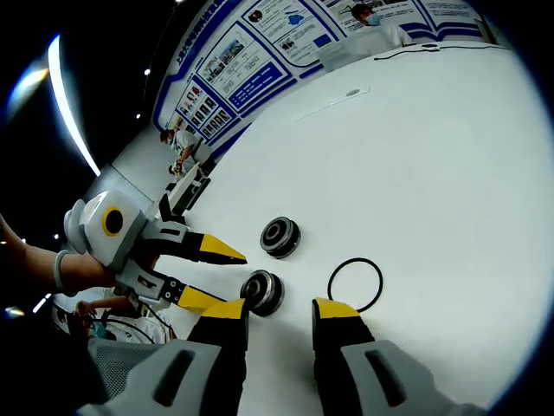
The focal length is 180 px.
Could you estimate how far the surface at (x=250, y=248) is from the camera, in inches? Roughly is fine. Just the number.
9
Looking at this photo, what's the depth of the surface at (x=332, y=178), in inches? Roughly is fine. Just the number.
8
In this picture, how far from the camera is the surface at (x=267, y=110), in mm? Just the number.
952
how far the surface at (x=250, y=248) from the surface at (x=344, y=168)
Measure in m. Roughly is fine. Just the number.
0.16
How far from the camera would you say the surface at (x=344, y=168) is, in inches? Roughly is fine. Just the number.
8
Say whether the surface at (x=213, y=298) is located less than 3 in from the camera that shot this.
No.
